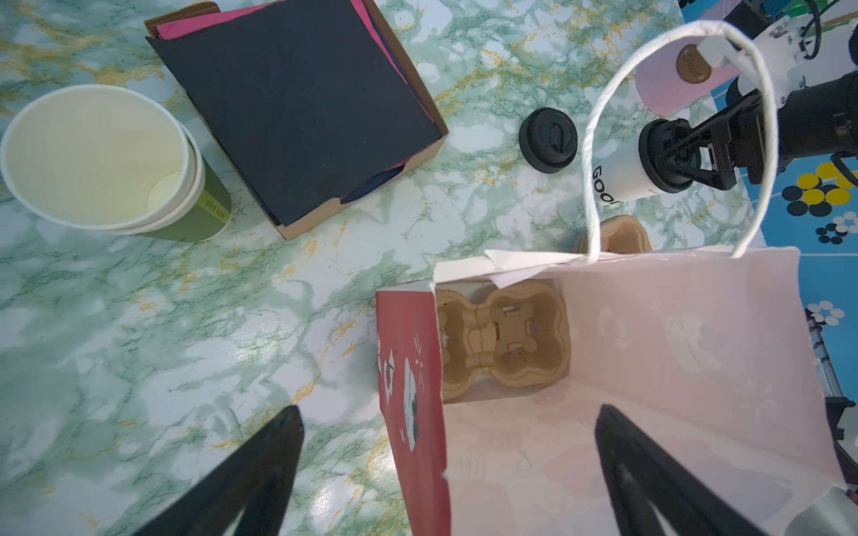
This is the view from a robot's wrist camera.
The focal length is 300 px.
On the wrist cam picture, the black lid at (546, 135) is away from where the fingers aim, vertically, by 1.3 in up.
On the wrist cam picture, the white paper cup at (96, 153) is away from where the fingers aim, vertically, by 2.0 in up.
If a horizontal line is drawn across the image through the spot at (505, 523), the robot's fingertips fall above it.
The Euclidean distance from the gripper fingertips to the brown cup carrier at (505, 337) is 11.6 in.
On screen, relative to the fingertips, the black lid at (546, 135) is higher.
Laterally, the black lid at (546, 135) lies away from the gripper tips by 5.8 in to the right.
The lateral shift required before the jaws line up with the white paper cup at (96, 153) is 9.3 in to the left.
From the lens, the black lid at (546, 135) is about 16.9 in away.
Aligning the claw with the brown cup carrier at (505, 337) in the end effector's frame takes 3.1 in to the right and 6.7 in down.
